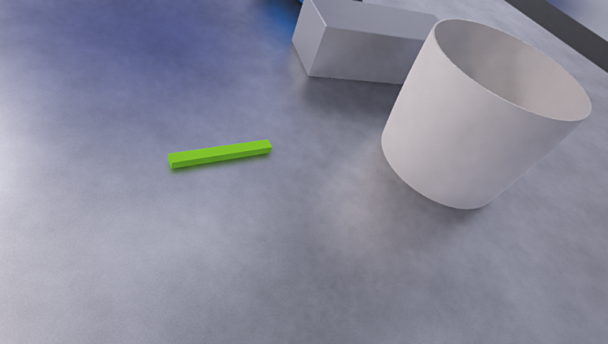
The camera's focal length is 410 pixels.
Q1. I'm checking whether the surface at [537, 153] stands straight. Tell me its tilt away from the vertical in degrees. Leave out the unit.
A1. 2

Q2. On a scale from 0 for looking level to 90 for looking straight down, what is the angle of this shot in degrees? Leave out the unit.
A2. 43

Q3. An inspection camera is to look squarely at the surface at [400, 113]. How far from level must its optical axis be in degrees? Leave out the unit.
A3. 4

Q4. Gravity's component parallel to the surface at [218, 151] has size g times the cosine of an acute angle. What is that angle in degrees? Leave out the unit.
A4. 88

